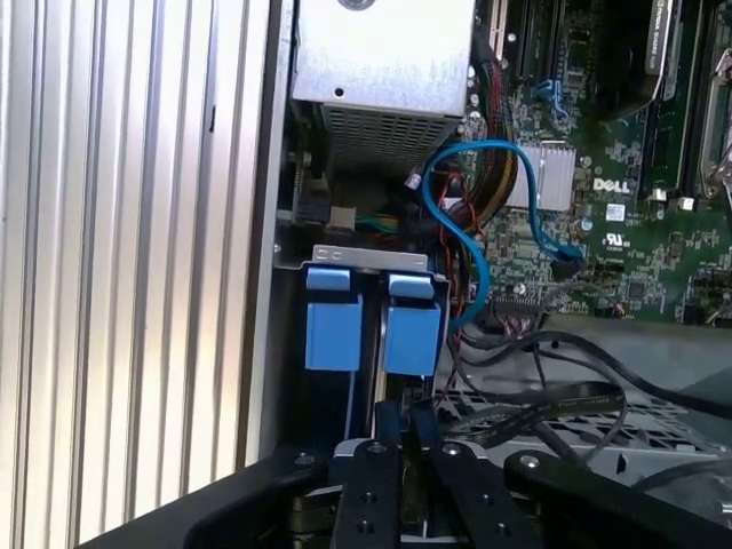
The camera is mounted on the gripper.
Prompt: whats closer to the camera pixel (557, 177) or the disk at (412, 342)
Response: The disk at (412, 342), by the look of it.

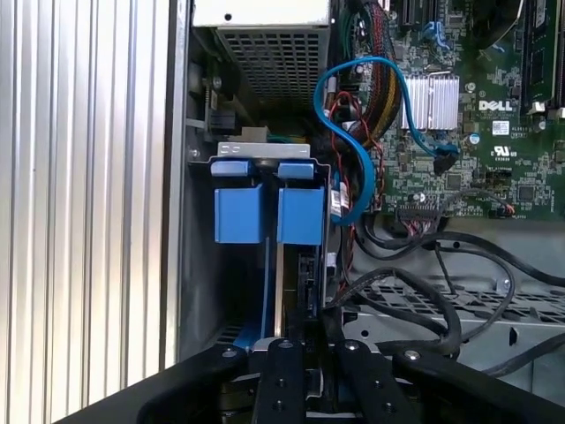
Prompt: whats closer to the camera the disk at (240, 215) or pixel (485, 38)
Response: The disk at (240, 215), by the look of it.

